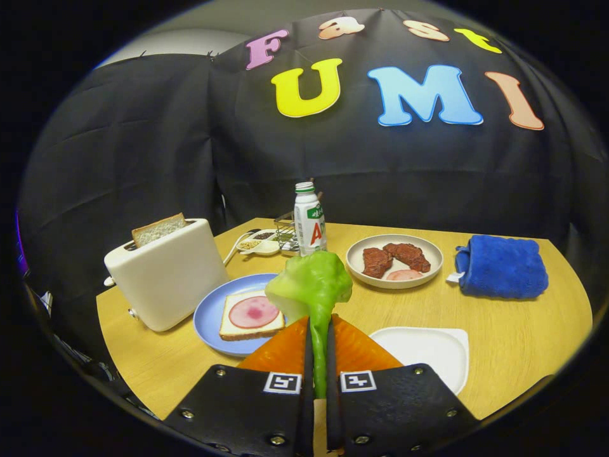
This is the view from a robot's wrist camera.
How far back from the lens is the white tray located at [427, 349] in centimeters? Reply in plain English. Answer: Estimated at 16.8 cm.
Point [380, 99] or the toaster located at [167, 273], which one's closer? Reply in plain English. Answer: The toaster located at [167, 273] is closer.
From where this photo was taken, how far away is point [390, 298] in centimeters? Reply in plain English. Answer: 29.6 cm from the camera.
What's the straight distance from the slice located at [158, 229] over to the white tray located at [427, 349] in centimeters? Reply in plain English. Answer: About 46.1 cm.
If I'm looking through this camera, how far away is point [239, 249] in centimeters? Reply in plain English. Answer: Point [239, 249] sits about 57.0 cm away.
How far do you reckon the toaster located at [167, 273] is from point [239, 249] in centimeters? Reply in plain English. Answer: Somewhere around 29.5 cm.
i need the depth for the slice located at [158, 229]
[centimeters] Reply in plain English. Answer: The depth is 29.8 cm.
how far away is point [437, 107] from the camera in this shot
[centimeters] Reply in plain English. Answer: Maybe 42.5 cm.
